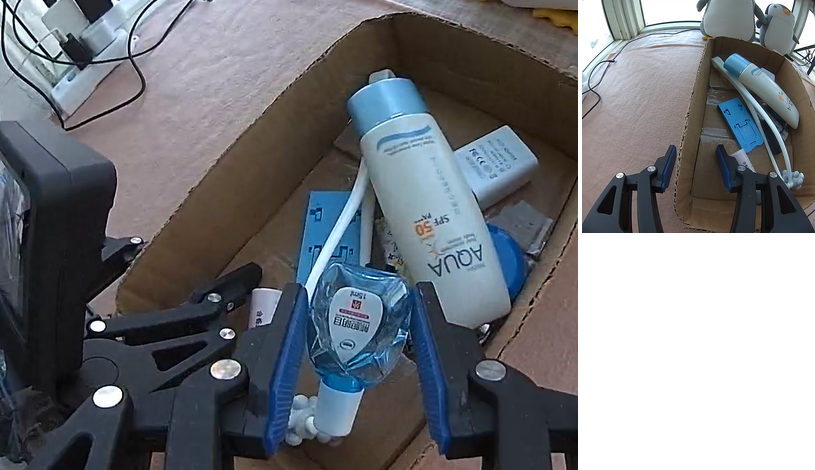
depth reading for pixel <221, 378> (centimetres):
8.0
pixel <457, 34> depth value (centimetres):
20.6
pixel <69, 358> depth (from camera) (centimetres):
12.4
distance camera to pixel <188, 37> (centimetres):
40.0
